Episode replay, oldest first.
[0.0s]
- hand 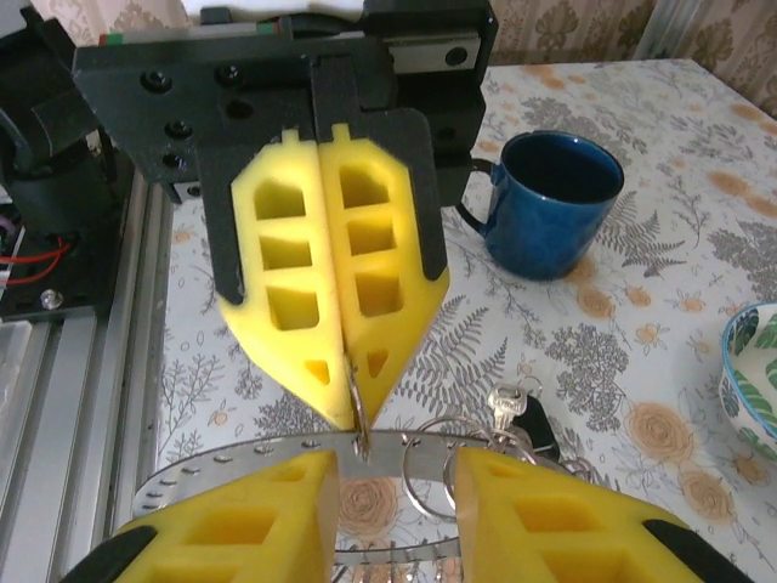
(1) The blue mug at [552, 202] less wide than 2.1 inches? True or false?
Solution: False.
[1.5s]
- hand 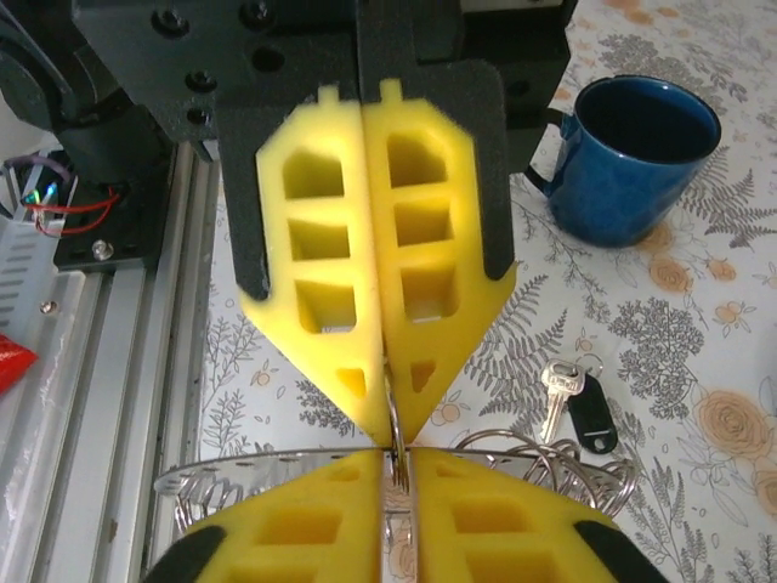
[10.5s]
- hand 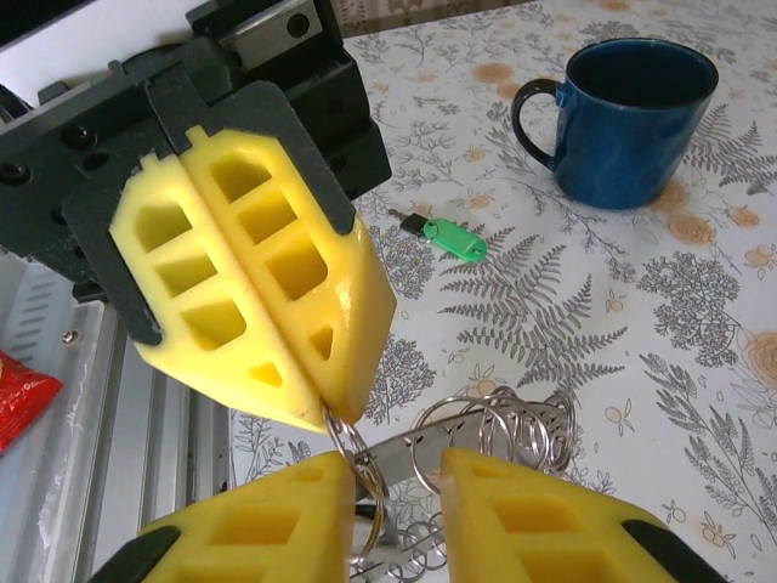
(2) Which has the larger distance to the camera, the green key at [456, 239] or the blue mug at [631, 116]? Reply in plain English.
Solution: Between the green key at [456, 239] and the blue mug at [631, 116], the more distant from the lens is the green key.
